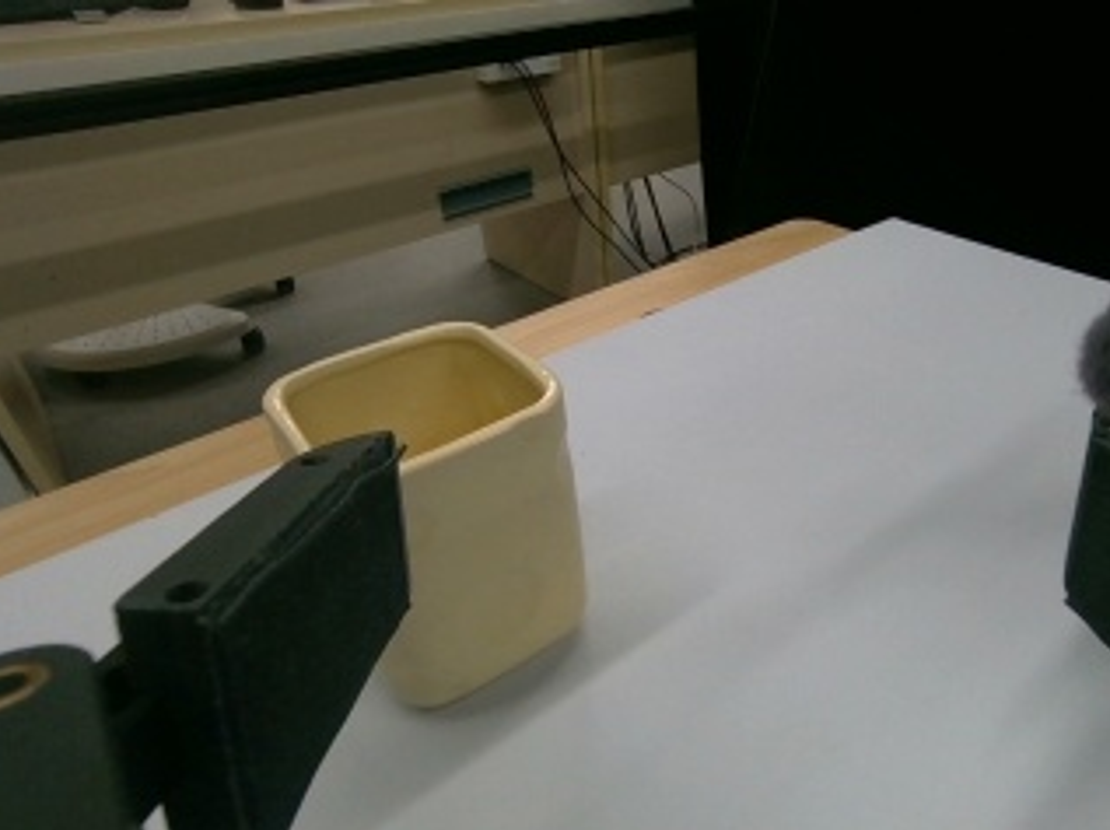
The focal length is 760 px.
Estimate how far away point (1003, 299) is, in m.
0.538
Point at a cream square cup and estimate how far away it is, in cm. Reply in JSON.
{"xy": [439, 383], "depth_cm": 29.4}
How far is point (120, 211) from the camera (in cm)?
118.7
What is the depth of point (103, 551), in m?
0.350
